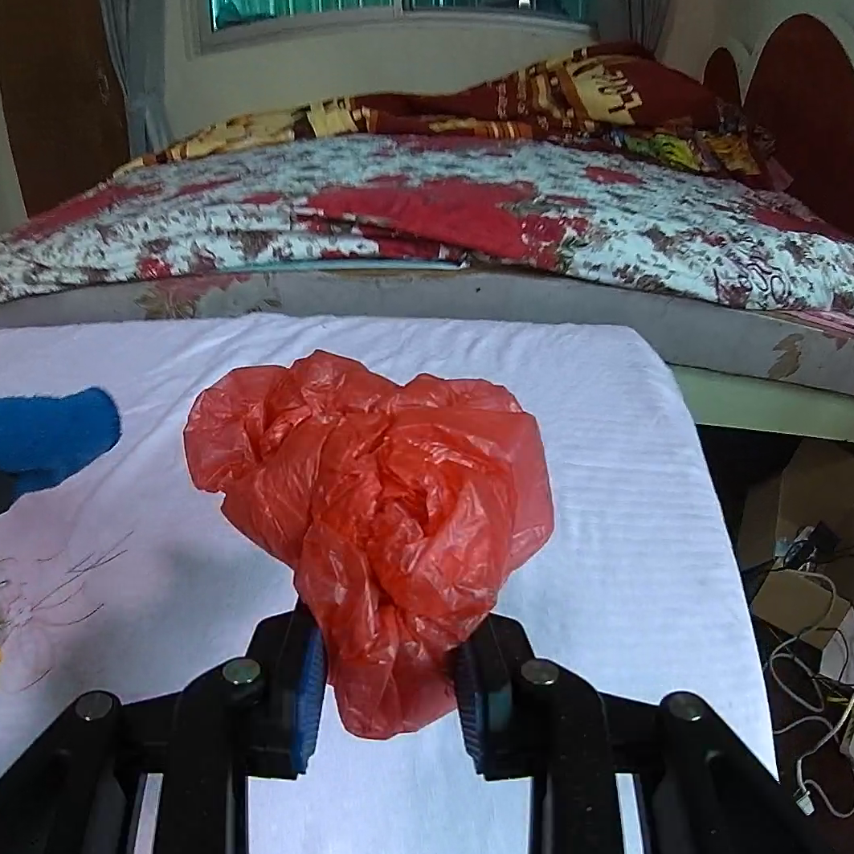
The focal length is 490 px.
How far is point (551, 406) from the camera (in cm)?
39.5
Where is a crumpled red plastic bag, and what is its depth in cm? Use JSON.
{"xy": [381, 491], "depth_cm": 9.3}
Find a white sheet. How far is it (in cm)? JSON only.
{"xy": [622, 459], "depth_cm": 34.6}
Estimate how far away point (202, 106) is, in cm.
156.8
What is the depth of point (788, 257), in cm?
46.6
